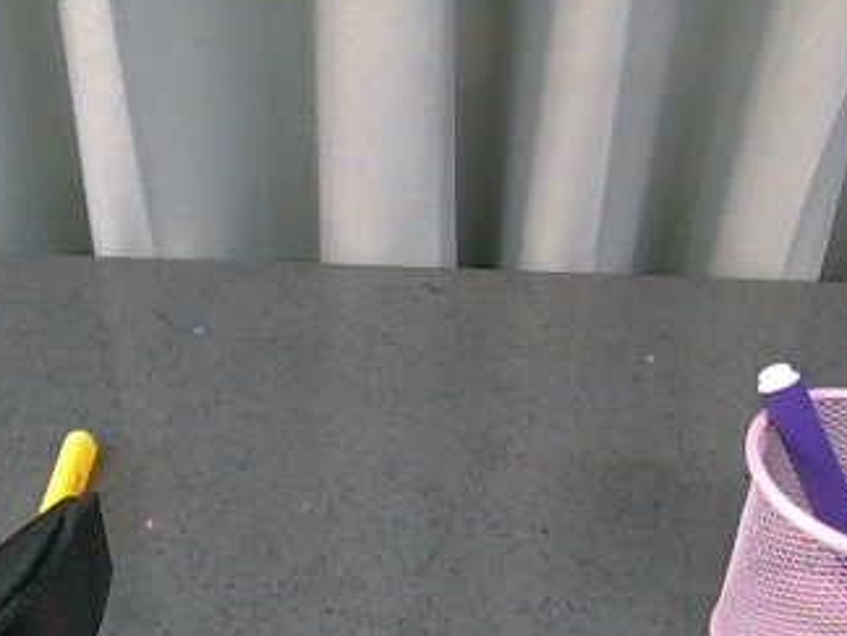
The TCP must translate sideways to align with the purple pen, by 11.7 centimetres to the right.
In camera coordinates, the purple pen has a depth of 36.1 centimetres.
